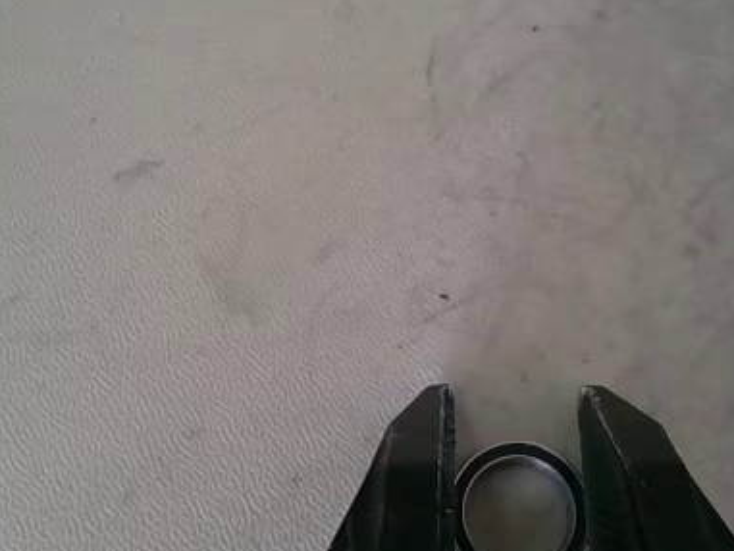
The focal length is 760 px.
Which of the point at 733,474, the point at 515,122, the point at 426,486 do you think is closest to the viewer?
the point at 426,486

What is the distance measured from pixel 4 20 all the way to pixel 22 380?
0.06m

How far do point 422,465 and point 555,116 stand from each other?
68 millimetres

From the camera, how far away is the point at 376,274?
0.362ft

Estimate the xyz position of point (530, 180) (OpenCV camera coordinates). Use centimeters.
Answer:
(2.5, -1.5, 11.5)

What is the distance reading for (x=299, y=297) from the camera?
110 millimetres

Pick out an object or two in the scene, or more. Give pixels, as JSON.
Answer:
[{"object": "small ring", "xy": [519, 513]}]

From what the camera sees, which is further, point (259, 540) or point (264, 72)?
point (264, 72)

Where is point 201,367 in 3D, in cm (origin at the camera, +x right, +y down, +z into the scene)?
(-2.3, 1.3, 10.6)

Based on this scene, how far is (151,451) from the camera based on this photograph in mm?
101

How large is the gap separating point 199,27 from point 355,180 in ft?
0.13

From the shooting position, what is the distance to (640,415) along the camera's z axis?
0.272 feet

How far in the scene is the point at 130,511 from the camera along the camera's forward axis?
98 millimetres

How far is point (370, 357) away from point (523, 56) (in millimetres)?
58

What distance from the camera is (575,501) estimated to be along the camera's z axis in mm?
94

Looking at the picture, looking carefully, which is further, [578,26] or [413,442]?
[578,26]

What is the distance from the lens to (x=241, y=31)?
0.13 meters

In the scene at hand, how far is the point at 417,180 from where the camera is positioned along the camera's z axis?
11.7 centimetres
